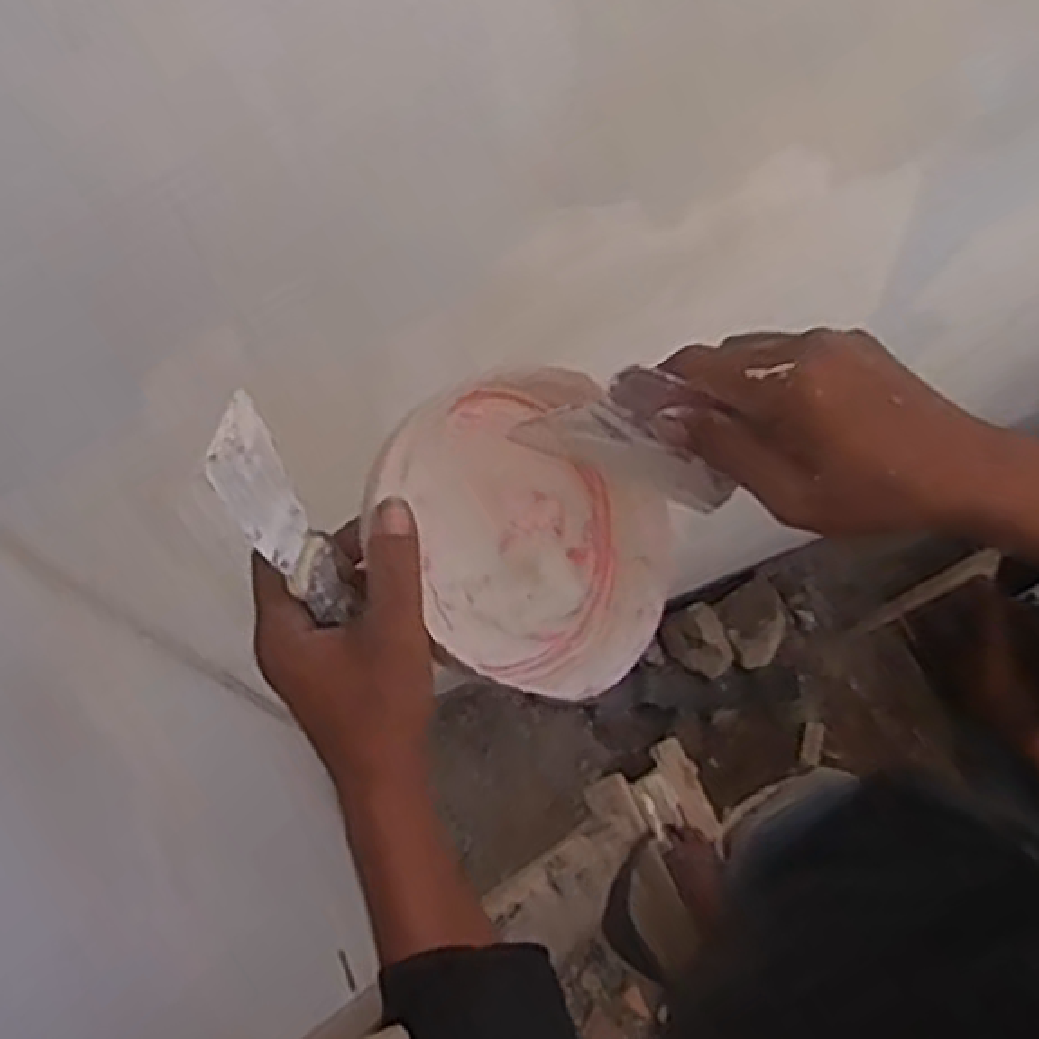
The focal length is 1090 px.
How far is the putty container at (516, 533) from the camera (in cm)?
57.6
